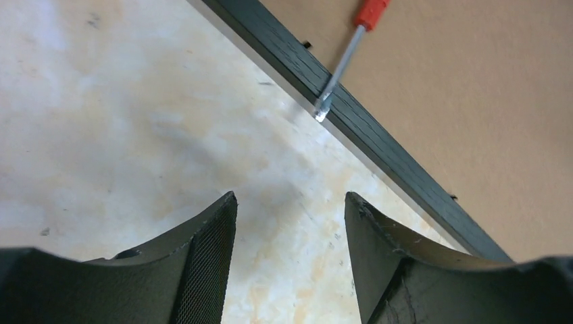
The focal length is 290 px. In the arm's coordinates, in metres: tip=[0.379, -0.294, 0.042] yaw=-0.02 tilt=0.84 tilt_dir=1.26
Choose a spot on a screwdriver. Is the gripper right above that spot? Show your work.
Screwdriver: at (369, 16)
Spot straight below the gripper: (279, 192)
Error right in the image ≈ 0.045 m
Error up in the image ≈ 0.097 m
Image right, in the arm's axes = (cos(yaw), sin(yaw)) = (cos(-0.02), sin(-0.02)) = (1.000, -0.020)
Image up, in the arm's axes = (-sin(yaw), cos(yaw)) = (0.020, 1.000)
Move = error right × image right + error up × image up = 0.045 × (1.000, -0.020) + 0.097 × (0.020, 1.000) = (0.047, 0.096) m
Target = tip + move = (0.379, -0.294) + (0.047, 0.096) = (0.426, -0.198) m
Length of the move = √(0.047² + 0.096²) = 0.107 m
Lined up (within 0.02 m)? 0.107 ≥ 0.02, so no
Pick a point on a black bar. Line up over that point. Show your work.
Black bar: at (243, 13)
Spot straight below the gripper: (279, 192)
Error right in the image ≈ -0.023 m
Error up in the image ≈ 0.092 m
Image right, in the arm's axes = (cos(yaw), sin(yaw)) = (cos(-0.02), sin(-0.02)) = (1.000, -0.020)
Image up, in the arm's axes = (-sin(yaw), cos(yaw)) = (0.020, 1.000)
Move = error right × image right + error up × image up = -0.023 × (1.000, -0.020) + 0.092 × (0.020, 1.000) = (-0.021, 0.092) m
Target = tip + move = (0.379, -0.294) + (-0.021, 0.092) = (0.358, -0.202) m
Length of the move = √((-0.021)² + 0.092²) = 0.094 m
Lined up already (within 0.02 m)? 0.094 ≥ 0.02, so no
